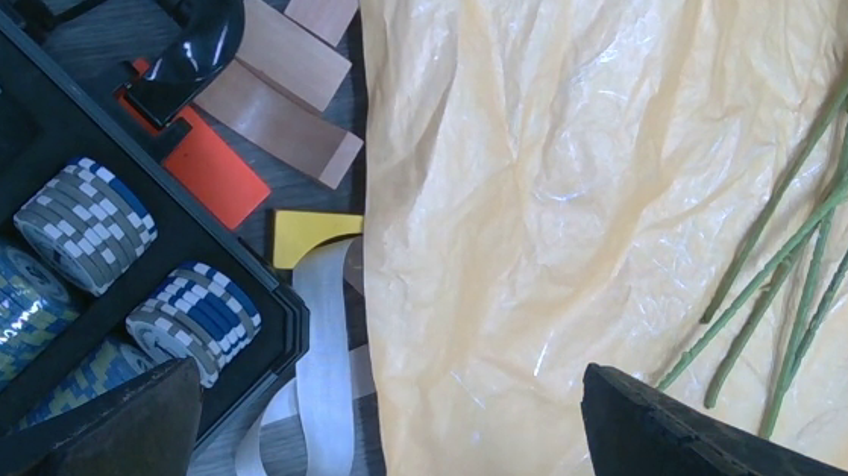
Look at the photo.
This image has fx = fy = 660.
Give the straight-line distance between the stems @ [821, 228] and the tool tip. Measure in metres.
0.324 m
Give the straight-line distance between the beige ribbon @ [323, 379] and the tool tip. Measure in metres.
0.153 m
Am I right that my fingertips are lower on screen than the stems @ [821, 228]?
yes
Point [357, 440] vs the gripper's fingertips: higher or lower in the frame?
lower
